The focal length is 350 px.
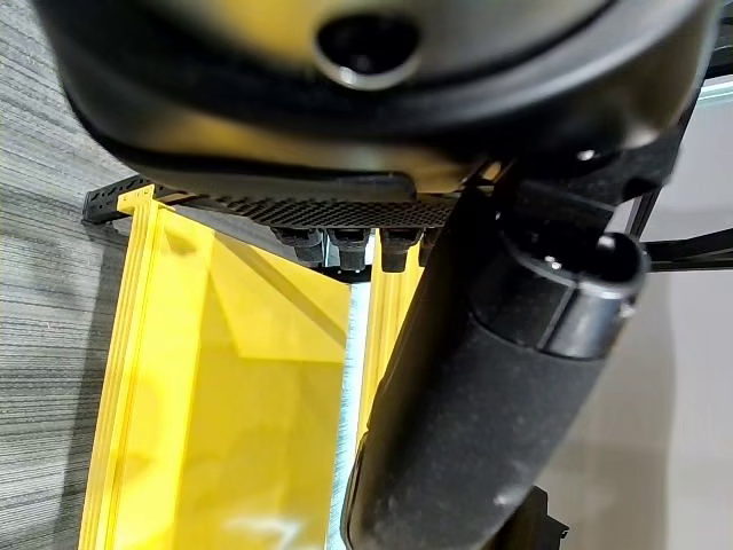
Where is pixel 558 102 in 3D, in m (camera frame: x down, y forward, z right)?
(-0.026, 0.050, 0.025)

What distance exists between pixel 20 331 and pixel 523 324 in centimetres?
67.0

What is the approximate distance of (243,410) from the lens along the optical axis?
545 mm

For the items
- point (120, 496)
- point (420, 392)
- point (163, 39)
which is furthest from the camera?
point (120, 496)

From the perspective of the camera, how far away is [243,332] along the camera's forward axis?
541 mm

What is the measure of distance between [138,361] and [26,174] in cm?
30.9

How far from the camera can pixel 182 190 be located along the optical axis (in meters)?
0.065

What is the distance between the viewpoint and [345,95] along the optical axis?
5.0 centimetres

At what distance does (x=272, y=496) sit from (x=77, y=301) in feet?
1.433

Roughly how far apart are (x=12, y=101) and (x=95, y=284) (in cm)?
26.8

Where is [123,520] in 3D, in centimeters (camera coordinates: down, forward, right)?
(29.5, 43.6, -32.9)

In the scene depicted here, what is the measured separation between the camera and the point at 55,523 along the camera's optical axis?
0.504 meters

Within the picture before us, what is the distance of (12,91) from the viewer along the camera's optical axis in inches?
18.00

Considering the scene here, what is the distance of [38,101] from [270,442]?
2.009 ft

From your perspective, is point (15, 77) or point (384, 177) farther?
point (15, 77)

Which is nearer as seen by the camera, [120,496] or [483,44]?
[483,44]

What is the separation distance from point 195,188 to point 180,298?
486 millimetres

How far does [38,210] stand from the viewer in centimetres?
48.7

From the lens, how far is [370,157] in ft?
0.188

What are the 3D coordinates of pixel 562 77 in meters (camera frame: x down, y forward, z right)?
(-0.029, 0.048, 0.025)

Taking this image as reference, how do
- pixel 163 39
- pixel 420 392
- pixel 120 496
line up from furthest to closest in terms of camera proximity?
pixel 120 496, pixel 420 392, pixel 163 39

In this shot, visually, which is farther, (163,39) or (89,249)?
(89,249)

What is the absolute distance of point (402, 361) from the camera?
7.6cm
